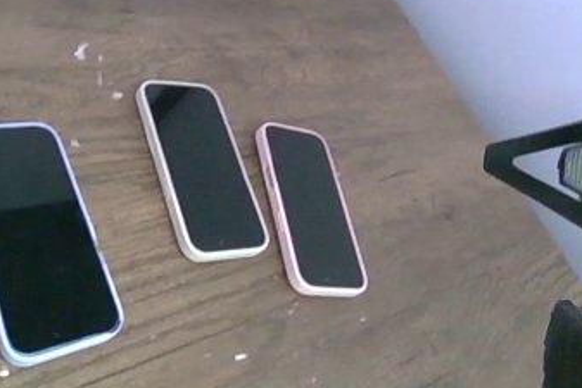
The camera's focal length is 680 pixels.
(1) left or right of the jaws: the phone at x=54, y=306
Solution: left
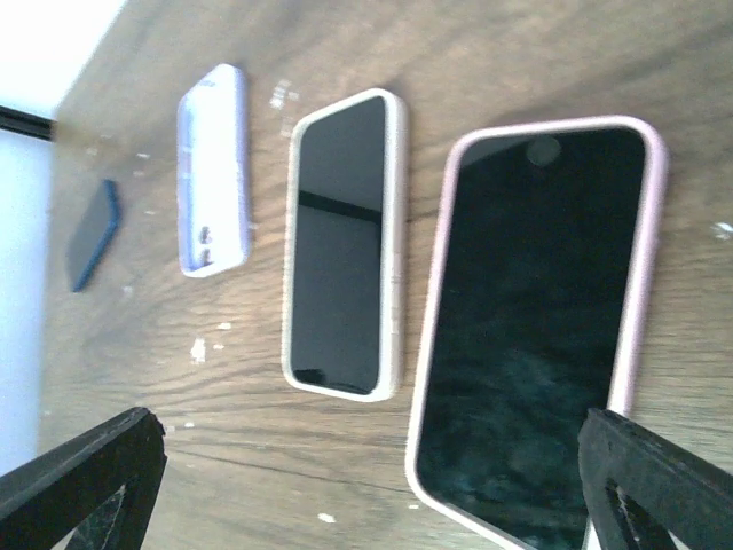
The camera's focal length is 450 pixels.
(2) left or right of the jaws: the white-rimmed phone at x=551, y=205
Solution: right
